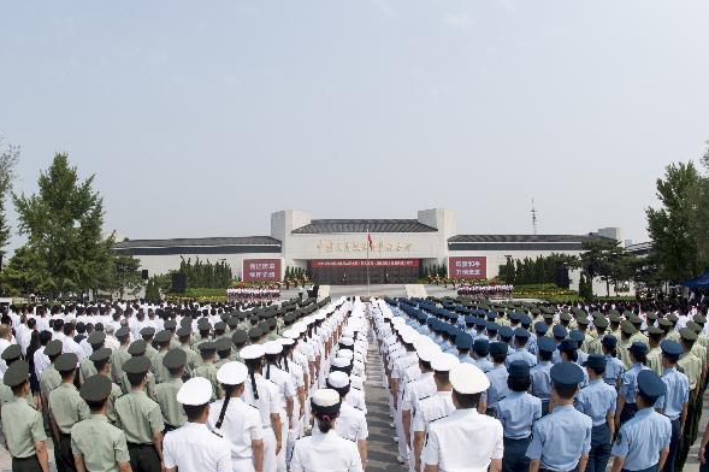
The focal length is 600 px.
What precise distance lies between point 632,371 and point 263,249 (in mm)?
53999

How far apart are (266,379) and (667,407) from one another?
3671 millimetres

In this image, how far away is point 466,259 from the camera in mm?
58058

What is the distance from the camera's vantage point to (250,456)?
15.5ft

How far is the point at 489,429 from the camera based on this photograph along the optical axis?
12.3 ft

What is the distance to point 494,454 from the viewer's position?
3.82 meters

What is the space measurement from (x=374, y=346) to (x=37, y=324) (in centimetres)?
1022

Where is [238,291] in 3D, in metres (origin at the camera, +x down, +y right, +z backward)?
(4.06, -8.29, -42.98)

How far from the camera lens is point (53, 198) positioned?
32.3 m

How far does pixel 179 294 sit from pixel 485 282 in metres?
23.2

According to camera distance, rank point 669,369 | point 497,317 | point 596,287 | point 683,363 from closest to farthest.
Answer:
point 669,369 < point 683,363 < point 497,317 < point 596,287

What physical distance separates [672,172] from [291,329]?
34.8m

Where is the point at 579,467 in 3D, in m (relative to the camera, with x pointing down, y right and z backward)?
(1.69, 1.64, -4.31)

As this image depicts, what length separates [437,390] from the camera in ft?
16.3

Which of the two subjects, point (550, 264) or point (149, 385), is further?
point (550, 264)

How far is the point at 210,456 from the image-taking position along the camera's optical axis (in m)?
3.89

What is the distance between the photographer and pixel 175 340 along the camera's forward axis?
12.0 metres

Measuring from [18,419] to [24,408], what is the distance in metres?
0.09

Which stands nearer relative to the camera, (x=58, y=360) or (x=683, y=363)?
(x=58, y=360)

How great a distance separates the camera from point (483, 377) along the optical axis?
3862 mm

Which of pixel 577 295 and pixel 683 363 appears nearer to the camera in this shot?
pixel 683 363

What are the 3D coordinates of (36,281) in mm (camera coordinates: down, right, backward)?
(2357, -16341, -30832)

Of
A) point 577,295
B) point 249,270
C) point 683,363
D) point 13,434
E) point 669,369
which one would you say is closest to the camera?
point 13,434
